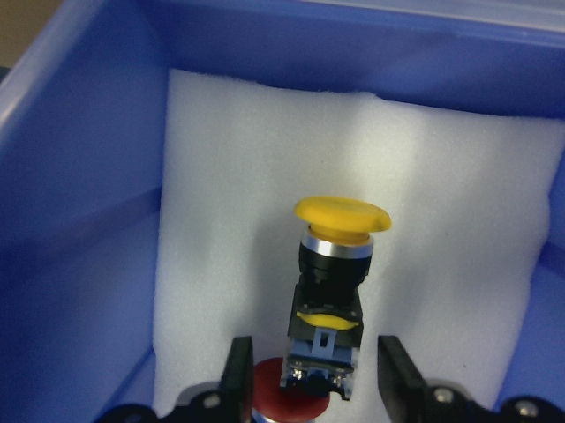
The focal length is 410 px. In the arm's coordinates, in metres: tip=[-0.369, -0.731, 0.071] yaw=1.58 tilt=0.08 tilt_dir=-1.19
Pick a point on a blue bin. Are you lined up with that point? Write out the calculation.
Blue bin: at (83, 99)
Spot straight below the gripper: (314, 358)
Offset right in the image ≈ -0.067 m
Offset up in the image ≈ 0.098 m
Image right, in the arm's axes = (cos(yaw), sin(yaw)) = (cos(1.58), sin(1.58)) = (-0.009, 1.000)
Image up, in the arm's axes = (-sin(yaw), cos(yaw)) = (-1.000, -0.009)
Move = offset right × image right + offset up × image up = -0.067 × (-0.009, 1.000) + 0.098 × (-1.000, -0.009) = (-0.097, -0.068) m
Goal = tip + move = (-0.369, -0.731) + (-0.097, -0.068) = (-0.466, -0.799) m
Distance to move = √((-0.097)² + (-0.068)²) = 0.118 m
Lined up (within 0.02 m)? 0.118 ≥ 0.02, so no
